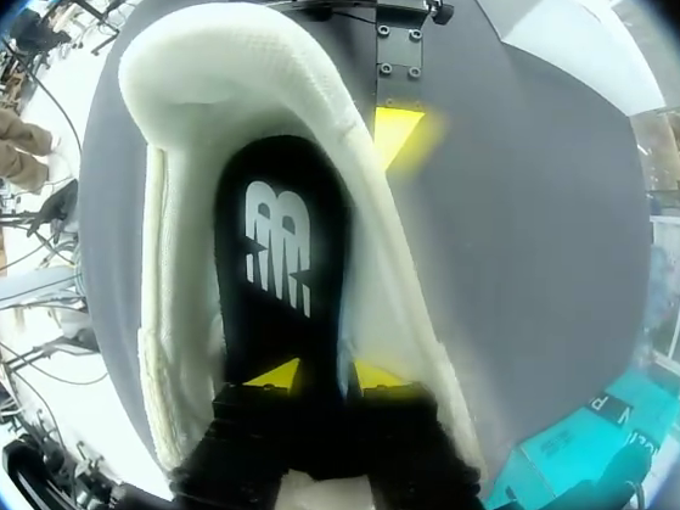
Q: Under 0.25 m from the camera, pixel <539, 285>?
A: Yes.
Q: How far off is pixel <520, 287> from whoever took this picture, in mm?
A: 150 mm.
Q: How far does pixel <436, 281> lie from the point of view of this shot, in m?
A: 0.148 m.
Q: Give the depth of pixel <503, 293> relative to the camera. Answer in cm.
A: 15.0 cm.
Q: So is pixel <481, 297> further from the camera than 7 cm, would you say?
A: Yes.
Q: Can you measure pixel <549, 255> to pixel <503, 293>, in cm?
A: 5.6 cm.
